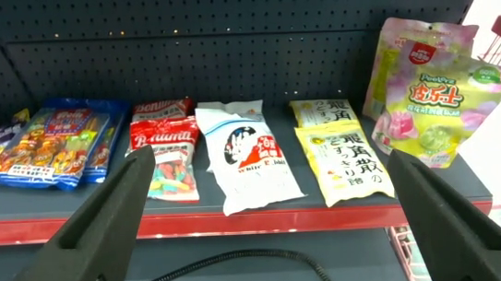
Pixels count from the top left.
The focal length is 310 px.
How wide does the white candy bag at (256, 180) measure, in cm? Round it. Number only.
11
